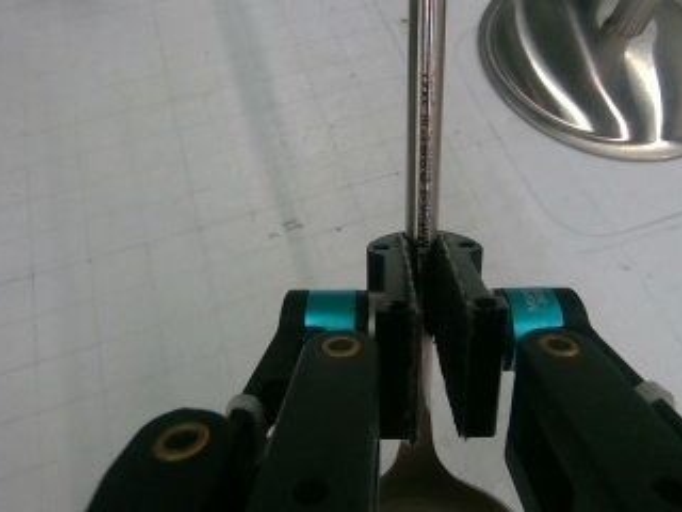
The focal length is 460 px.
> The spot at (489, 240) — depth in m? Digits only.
0.206
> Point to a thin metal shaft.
(420, 107)
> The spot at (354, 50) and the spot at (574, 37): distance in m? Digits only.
0.123
